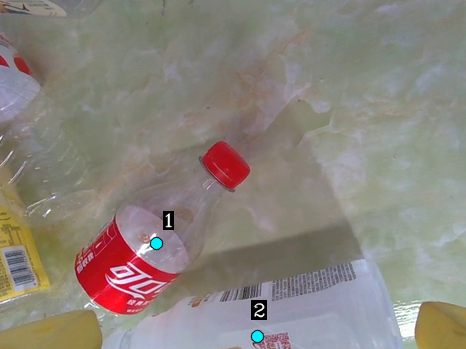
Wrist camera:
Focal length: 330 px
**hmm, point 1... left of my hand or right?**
left

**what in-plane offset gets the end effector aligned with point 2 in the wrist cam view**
2 millimeters right; 82 millimeters down

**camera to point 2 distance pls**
189 millimeters

